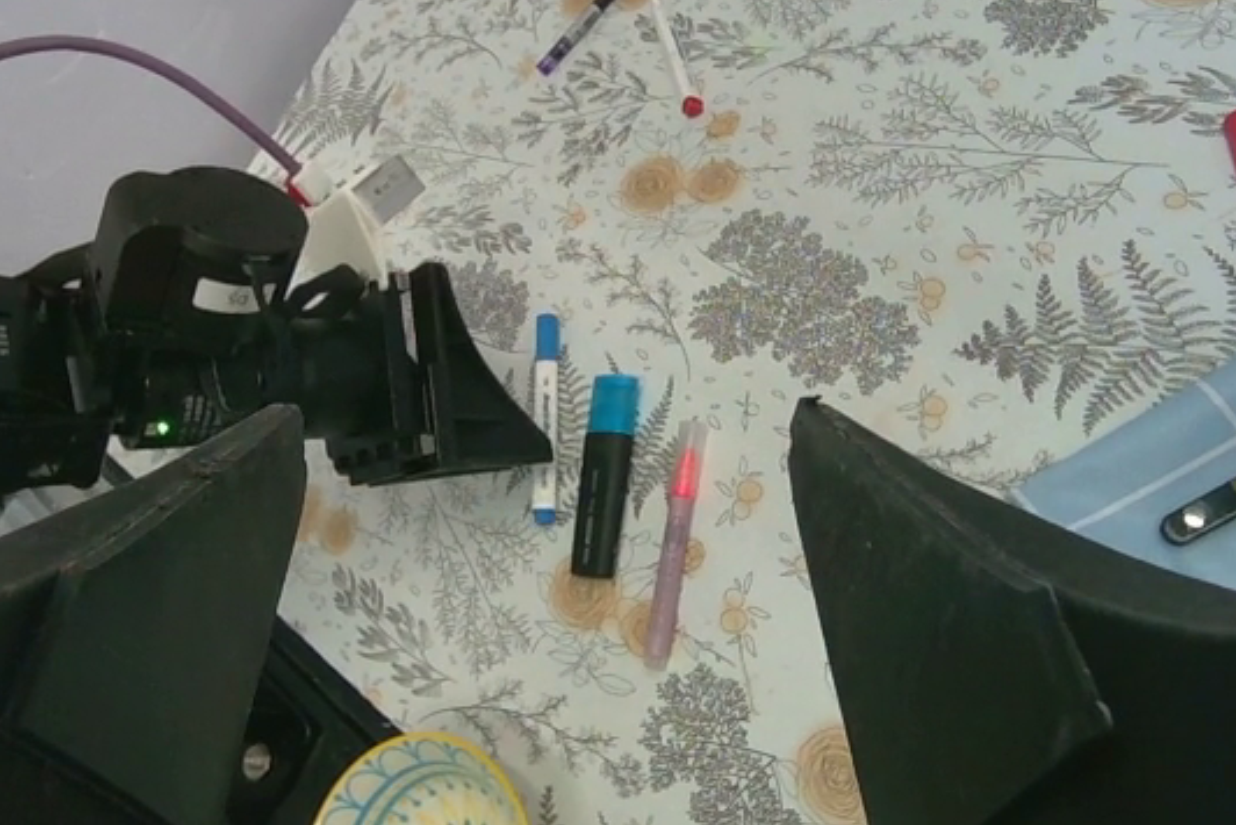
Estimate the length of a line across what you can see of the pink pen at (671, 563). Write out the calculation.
Real size ≈ 11.9 cm
Edge pixels: (655, 668), (695, 420)
Apparent size = sqrt((695 - 655)^2 + (668 - 420)^2) = 251 px
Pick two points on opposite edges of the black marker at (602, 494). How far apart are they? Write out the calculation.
Real size ≈ 10.4 cm
Edge pixels: (592, 575), (617, 374)
Apparent size = sqrt((617 - 592)^2 + (575 - 374)^2) = 203 px
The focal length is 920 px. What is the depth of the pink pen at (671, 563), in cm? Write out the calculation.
Distance = focal length * real size / apparent size = 920 * 11.9 / 251 = 43.6 cm
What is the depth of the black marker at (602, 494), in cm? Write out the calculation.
Distance = focal length * real size / apparent size = 920 * 10.4 / 203 = 47.1 cm
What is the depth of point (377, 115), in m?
0.710
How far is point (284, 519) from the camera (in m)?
0.138
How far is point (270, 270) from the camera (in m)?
0.341
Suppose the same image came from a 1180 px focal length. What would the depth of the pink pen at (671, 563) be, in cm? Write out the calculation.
Distance = focal length * real size / apparent size = 1180 * 11.9 / 251 = 55.9 cm
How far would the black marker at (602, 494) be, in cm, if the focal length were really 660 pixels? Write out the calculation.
Distance = focal length * real size / apparent size = 660 * 10.4 / 203 = 33.8 cm
